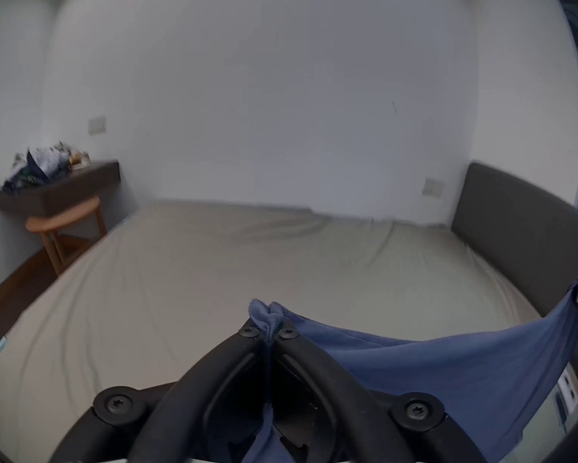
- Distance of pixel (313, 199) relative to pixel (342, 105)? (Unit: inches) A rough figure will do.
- 21 inches
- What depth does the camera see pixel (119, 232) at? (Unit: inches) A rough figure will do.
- 30 inches
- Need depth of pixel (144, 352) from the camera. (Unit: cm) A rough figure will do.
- 36 centimeters
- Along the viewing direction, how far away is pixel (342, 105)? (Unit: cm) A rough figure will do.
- 96 centimeters
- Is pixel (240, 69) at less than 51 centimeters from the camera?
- no
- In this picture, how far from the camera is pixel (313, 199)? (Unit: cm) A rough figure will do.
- 119 centimeters
